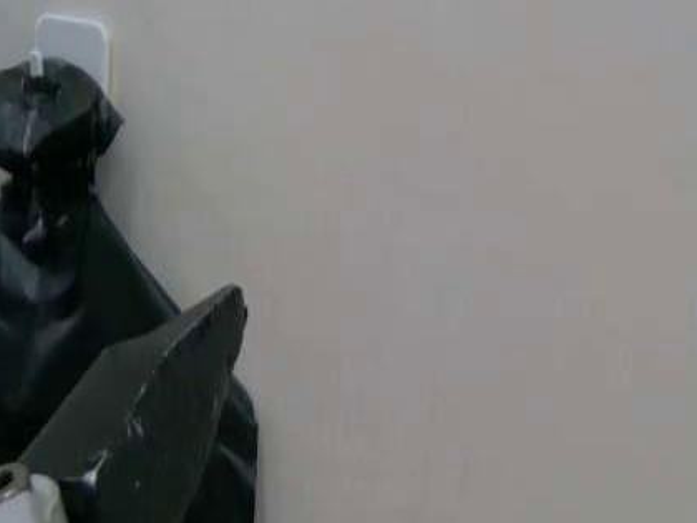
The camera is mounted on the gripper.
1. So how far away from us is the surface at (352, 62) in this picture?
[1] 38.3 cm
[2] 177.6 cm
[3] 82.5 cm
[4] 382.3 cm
1
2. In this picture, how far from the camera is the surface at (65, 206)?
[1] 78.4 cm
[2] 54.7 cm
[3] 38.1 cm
3
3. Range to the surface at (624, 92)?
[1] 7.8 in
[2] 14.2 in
2
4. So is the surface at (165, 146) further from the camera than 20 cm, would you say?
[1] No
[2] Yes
2
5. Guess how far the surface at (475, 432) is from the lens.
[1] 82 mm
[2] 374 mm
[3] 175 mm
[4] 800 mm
2
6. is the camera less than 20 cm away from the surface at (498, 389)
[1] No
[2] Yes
1
